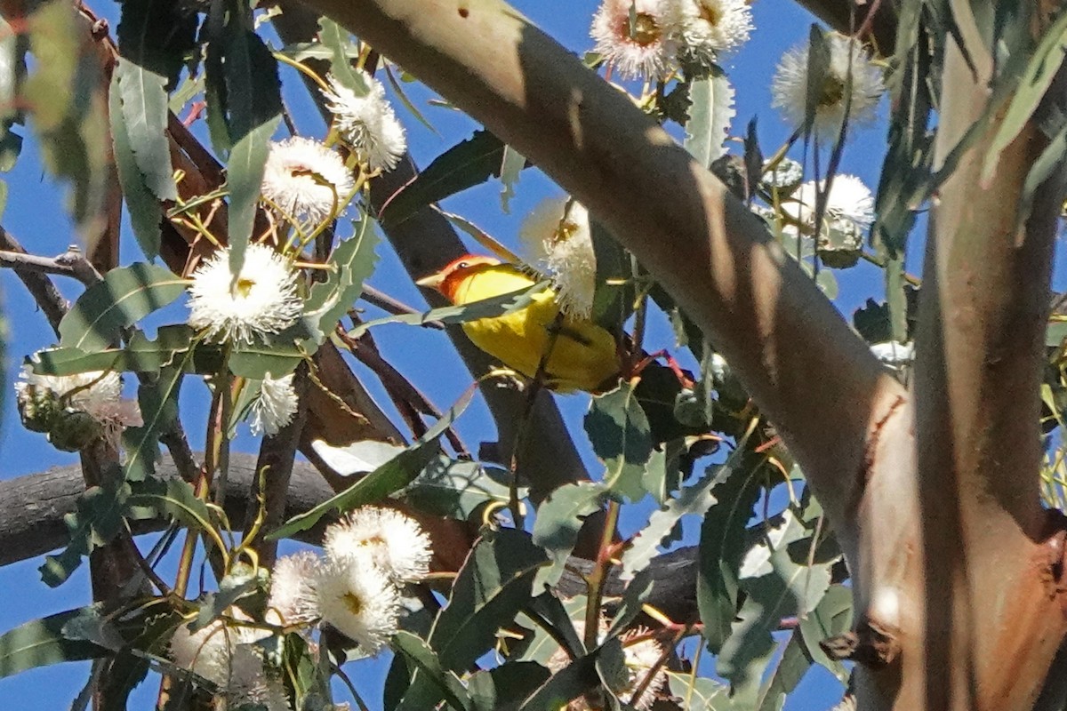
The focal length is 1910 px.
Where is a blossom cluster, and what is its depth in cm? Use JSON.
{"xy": [353, 577], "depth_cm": 102.1}
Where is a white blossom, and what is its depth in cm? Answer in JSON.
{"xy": [78, 397], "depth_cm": 107.4}
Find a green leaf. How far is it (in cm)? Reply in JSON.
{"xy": [246, 127], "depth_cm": 95.3}
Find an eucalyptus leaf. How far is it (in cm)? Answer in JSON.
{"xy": [380, 475], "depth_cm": 104.6}
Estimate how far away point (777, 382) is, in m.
0.861
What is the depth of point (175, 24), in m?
0.993
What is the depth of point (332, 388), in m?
1.248
